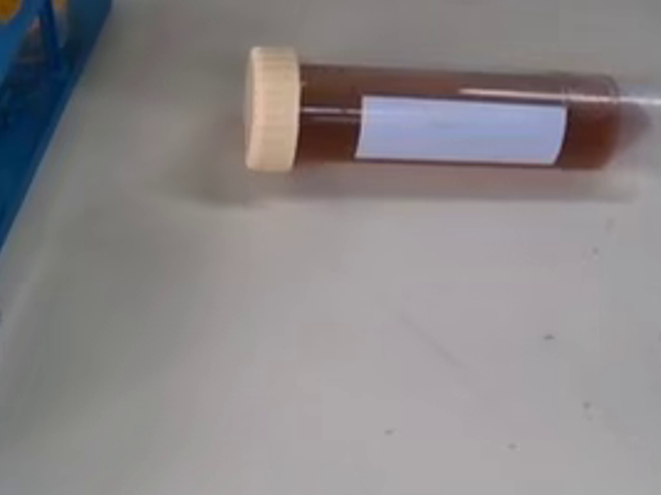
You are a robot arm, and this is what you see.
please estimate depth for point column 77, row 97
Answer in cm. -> About 28.5cm.
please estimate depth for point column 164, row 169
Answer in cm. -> About 27.2cm.
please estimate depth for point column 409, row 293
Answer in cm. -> About 25.7cm.
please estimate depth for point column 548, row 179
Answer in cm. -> About 28.7cm.
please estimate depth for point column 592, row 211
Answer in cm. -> About 28.2cm.
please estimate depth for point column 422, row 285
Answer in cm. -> About 25.9cm.
